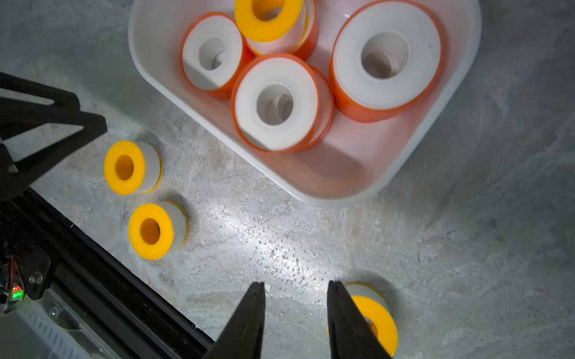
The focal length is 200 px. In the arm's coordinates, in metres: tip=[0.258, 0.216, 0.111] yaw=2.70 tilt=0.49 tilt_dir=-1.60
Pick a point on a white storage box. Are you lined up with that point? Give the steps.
White storage box: pixel (332, 175)
Spot straight below the gripper: (314, 229)
Gap right in the picture ≈ 0.017 m
Gap up in the picture ≈ 0.051 m
Picture right, in the arm's axes = (cos(yaw), sin(yaw)) = (cos(2.70), sin(2.70)) = (-0.904, 0.427)
Picture up, in the arm's axes = (-sin(yaw), cos(yaw)) = (-0.427, -0.904)
Move = gap right × picture right + gap up × picture up = 0.017 × (-0.904, 0.427) + 0.051 × (-0.427, -0.904) = (-0.037, -0.039) m
Target = tip + move = (0.258, 0.216) + (-0.037, -0.039) = (0.221, 0.177) m
Distance to move = √((-0.037)² + (-0.039)²) = 0.054 m
Lined up (within 0.02 m)? 0.054 ≥ 0.02, so no
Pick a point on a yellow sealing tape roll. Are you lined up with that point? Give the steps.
Yellow sealing tape roll: pixel (260, 30)
Spot straight below the gripper: (314, 229)
Gap right in the picture ≈ -0.042 m
Gap up in the picture ≈ 0.161 m
Picture right, in the arm's axes = (cos(yaw), sin(yaw)) = (cos(2.70), sin(2.70)) = (-0.904, 0.427)
Picture up, in the arm's axes = (-sin(yaw), cos(yaw)) = (-0.427, -0.904)
Move = gap right × picture right + gap up × picture up = -0.042 × (-0.904, 0.427) + 0.161 × (-0.427, -0.904) = (-0.031, -0.163) m
Target = tip + move = (0.258, 0.216) + (-0.031, -0.163) = (0.227, 0.053) m
Distance to move = √((-0.031)² + (-0.163)²) = 0.166 m
Lined up (within 0.02 m)? 0.166 ≥ 0.02, so no
